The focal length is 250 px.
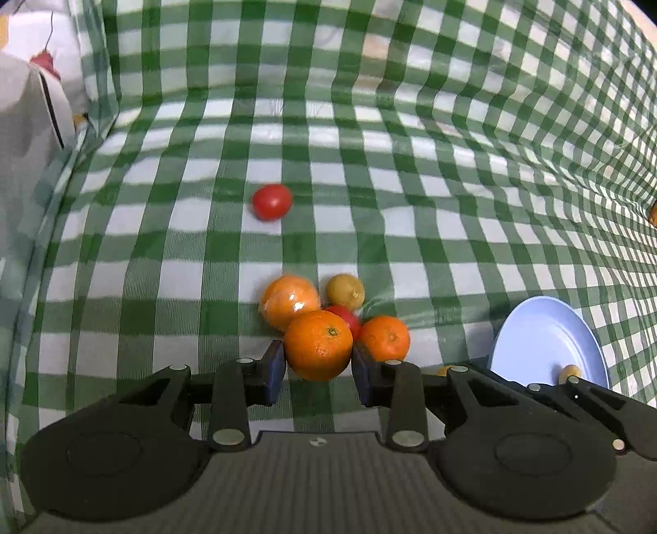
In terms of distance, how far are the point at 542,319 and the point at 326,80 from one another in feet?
1.098

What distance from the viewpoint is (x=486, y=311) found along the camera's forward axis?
205 mm

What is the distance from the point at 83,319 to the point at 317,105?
0.977ft

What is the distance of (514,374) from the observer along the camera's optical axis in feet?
0.594

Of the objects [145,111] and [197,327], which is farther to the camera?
[145,111]

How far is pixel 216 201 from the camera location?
0.690 feet

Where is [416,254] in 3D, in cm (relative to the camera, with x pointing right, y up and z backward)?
(7.5, 1.4, -21.8)

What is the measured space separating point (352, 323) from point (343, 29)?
0.976ft

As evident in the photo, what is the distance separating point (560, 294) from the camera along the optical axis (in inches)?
8.72

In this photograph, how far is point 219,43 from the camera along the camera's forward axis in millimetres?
225

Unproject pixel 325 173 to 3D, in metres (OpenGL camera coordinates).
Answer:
(0.003, 0.085, -0.240)

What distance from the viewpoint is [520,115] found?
0.306 m

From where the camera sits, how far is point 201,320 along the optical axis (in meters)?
0.168

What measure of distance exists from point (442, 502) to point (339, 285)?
0.497 ft

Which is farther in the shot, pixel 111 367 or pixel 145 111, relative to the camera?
pixel 145 111

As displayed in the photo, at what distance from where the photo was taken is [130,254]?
0.178 m

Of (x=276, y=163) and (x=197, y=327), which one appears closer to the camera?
(x=197, y=327)
